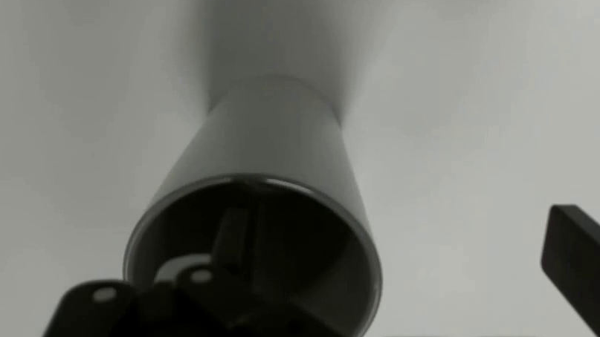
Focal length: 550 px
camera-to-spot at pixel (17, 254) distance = 33.2 cm
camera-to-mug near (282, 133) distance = 19.9 cm
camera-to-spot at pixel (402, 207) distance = 31.2 cm
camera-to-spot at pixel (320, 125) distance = 22.6 cm
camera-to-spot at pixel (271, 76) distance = 27.6 cm
